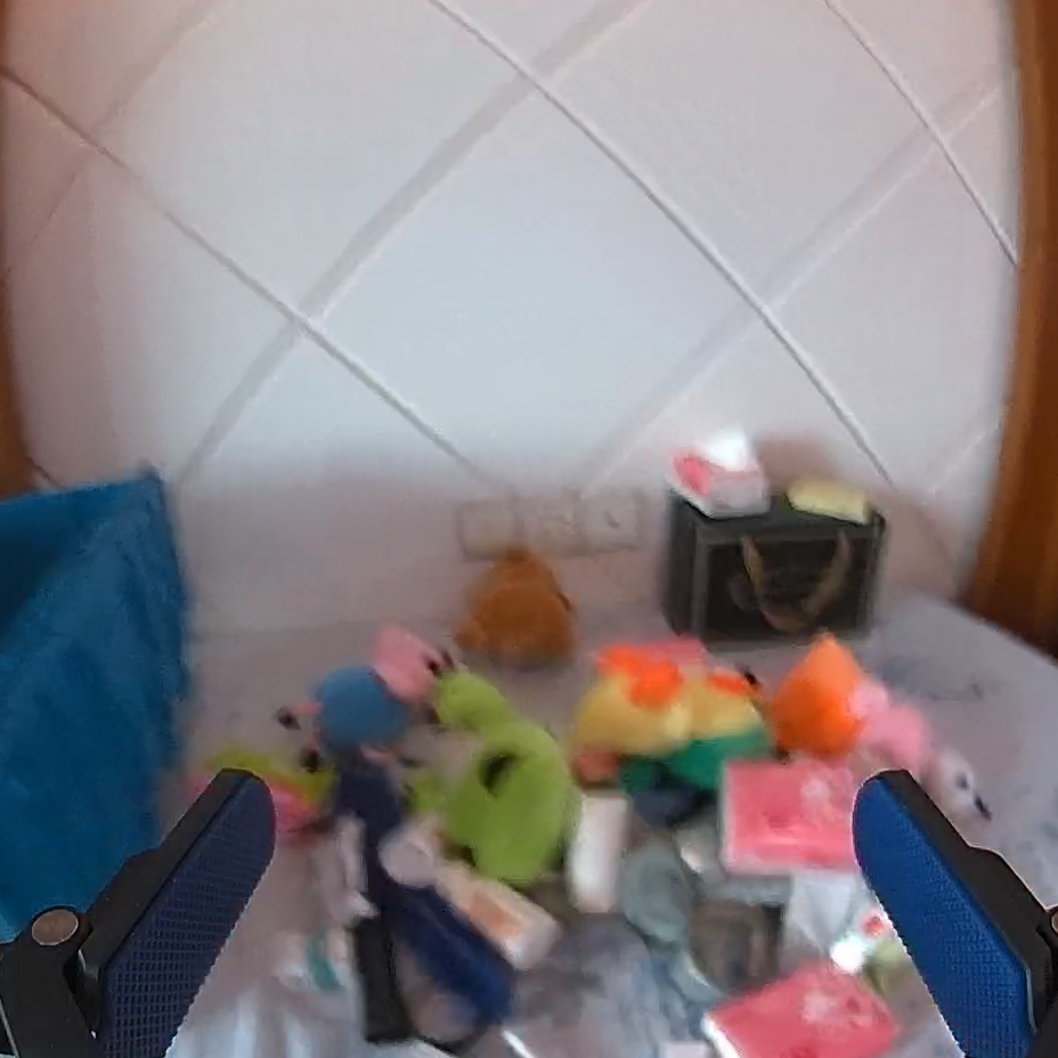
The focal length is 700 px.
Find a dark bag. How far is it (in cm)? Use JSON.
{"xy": [774, 567], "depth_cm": 86.4}
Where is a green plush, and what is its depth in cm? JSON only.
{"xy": [512, 795], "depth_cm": 52.0}
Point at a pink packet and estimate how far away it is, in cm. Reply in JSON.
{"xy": [797, 1040], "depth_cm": 37.5}
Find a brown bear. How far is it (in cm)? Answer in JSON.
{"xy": [518, 607], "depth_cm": 85.3}
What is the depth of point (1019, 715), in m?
0.743
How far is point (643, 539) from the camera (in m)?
0.994
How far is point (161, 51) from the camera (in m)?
0.603
